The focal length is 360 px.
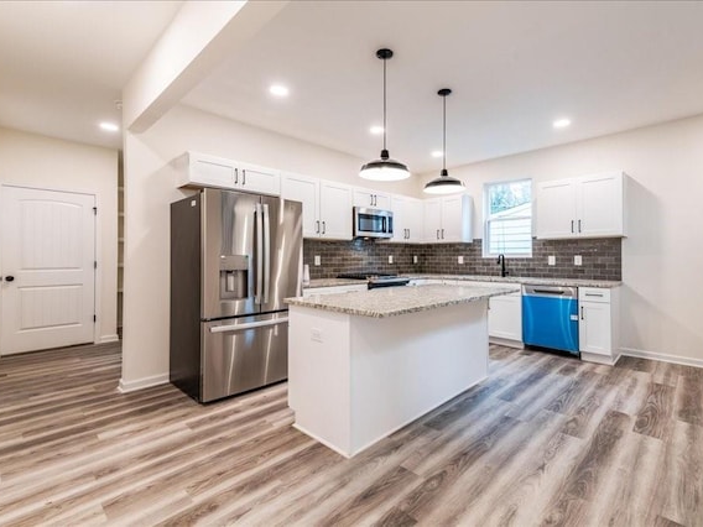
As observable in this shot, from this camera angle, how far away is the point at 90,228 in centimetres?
508

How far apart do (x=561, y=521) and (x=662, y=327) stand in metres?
3.62

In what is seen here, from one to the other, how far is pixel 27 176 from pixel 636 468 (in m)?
6.64

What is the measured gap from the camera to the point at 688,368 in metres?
3.78

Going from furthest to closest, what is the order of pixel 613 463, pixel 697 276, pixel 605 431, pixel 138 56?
1. pixel 697 276
2. pixel 138 56
3. pixel 605 431
4. pixel 613 463

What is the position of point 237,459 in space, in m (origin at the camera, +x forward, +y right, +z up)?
(2.16, -0.68, -1.17)

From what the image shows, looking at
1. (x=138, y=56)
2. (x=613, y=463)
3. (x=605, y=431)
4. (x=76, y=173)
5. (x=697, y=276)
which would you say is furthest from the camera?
(x=76, y=173)

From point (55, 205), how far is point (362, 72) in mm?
4436

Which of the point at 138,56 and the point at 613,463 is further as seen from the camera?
the point at 138,56

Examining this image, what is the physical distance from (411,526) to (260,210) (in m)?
2.64

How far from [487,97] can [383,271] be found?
10.2 ft

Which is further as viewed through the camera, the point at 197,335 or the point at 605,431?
the point at 197,335

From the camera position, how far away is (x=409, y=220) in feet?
19.3

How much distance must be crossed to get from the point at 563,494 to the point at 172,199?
3.86 meters

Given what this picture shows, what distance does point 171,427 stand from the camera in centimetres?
260

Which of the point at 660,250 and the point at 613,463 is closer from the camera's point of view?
the point at 613,463

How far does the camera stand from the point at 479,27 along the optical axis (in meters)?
2.42

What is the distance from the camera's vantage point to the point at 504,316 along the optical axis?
4.75m

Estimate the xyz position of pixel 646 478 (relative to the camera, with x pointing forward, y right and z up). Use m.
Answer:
(1.93, 1.62, -1.18)

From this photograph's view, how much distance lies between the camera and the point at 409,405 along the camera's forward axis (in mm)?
2572

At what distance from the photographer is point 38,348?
4.72m

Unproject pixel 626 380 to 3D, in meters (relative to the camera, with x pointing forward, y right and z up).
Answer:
(3.43, 2.69, -1.14)

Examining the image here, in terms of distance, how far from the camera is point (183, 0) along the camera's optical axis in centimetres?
228
